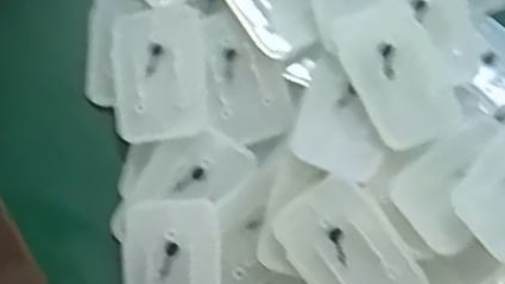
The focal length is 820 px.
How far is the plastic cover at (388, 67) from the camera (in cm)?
38.4
